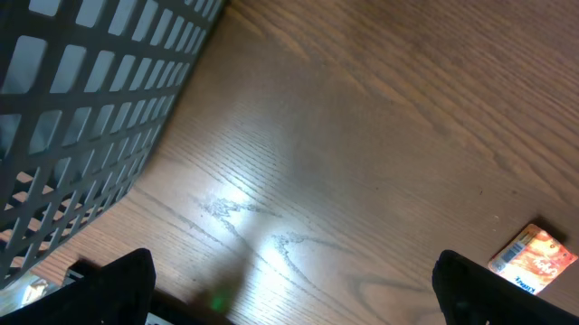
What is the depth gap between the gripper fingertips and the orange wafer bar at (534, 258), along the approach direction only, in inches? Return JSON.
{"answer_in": 7.4}
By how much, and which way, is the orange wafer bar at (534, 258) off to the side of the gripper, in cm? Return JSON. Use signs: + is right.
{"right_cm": 28.7}
